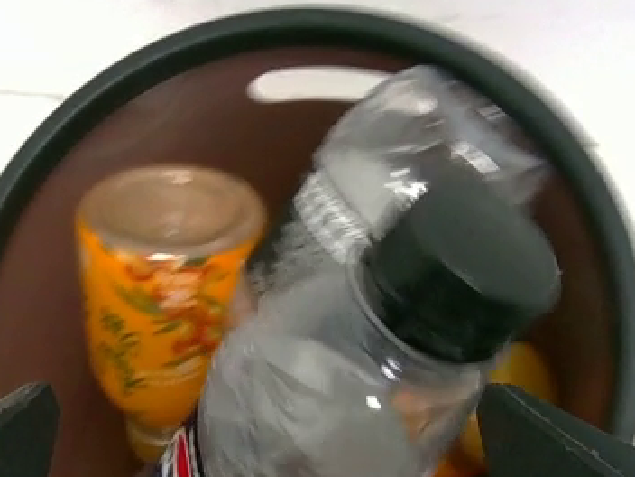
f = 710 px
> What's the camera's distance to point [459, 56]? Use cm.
21.7 centimetres
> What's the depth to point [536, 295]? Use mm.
128 millimetres
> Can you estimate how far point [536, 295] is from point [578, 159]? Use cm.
8.4 centimetres
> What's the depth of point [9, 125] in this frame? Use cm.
52.8 centimetres
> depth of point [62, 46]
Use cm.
45.9 centimetres
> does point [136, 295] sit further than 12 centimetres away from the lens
yes
